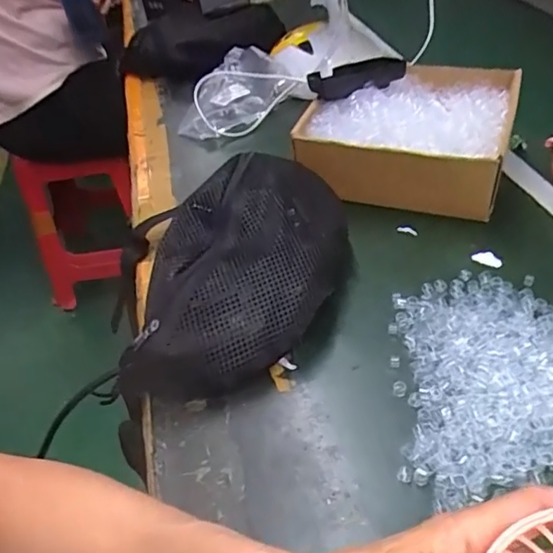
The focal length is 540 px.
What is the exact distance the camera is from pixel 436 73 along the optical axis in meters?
0.653

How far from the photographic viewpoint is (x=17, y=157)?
125.7cm

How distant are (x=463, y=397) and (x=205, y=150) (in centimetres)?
46.6

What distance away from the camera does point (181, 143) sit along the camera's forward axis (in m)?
0.716

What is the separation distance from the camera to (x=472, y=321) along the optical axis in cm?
42.5

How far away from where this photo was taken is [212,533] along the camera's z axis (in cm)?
27.6

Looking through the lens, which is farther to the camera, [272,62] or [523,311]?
[272,62]

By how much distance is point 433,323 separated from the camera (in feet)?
1.412

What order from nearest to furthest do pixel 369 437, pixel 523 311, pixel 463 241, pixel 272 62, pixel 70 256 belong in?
1. pixel 369 437
2. pixel 523 311
3. pixel 463 241
4. pixel 272 62
5. pixel 70 256

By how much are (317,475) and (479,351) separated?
14.9cm

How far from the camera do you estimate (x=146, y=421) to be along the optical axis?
1.321 ft

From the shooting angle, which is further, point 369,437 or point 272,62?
point 272,62

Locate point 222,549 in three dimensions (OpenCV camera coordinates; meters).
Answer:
(-0.026, 0.134, 0.267)

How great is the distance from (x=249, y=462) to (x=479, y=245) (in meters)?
0.294

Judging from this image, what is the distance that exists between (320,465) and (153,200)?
0.375m

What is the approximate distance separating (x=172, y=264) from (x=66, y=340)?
121.6 cm

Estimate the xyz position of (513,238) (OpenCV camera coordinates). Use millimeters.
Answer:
(221, -35, 508)

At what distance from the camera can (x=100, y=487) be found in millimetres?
312

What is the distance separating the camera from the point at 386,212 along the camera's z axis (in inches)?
21.89

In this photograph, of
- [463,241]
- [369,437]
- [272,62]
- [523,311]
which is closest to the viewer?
[369,437]

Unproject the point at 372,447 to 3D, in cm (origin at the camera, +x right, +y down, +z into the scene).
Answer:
(6.4, 11.4, 36.4)

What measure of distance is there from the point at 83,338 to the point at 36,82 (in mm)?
673

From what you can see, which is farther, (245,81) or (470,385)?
(245,81)
